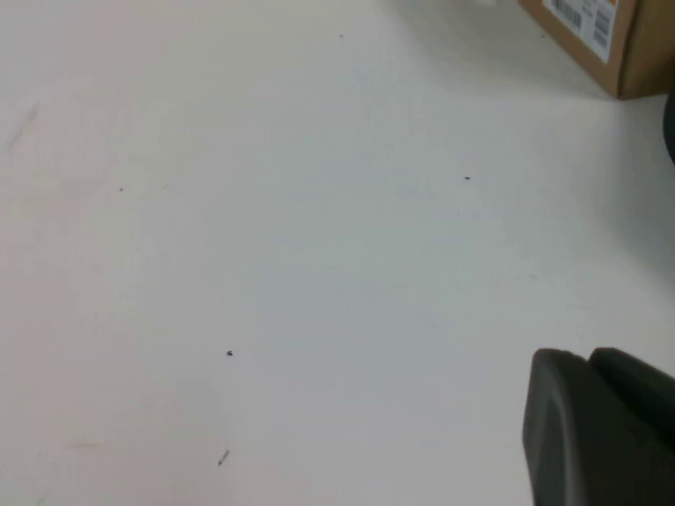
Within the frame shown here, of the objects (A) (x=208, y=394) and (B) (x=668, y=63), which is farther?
(B) (x=668, y=63)

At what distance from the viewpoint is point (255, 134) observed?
0.418 meters

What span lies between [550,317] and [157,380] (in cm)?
17.5

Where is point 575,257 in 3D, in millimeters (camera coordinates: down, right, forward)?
(-2, 115, 305)

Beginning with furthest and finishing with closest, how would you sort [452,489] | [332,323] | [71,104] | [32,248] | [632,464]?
1. [71,104]
2. [32,248]
3. [332,323]
4. [452,489]
5. [632,464]

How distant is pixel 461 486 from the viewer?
233 millimetres

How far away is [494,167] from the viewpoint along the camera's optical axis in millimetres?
362

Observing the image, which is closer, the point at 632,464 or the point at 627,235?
the point at 632,464

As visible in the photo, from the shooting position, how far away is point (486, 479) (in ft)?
0.766

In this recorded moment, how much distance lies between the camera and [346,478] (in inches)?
9.47

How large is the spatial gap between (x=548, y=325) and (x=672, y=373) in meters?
0.050

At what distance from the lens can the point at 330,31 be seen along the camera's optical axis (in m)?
0.513

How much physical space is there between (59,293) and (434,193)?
20.6cm

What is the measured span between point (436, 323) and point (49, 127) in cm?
32.6

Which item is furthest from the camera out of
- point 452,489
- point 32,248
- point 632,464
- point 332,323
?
point 32,248

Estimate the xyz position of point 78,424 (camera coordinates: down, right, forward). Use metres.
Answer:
(0.069, -0.108, 0.272)

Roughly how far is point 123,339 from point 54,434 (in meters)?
0.052

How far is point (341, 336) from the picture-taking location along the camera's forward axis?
11.36 inches

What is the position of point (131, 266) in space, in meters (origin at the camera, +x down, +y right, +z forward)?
(0.003, -0.107, 0.340)

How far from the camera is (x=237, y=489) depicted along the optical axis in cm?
24.3

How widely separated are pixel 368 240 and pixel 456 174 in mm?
72

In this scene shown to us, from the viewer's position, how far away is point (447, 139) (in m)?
0.387

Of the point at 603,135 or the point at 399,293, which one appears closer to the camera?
the point at 399,293
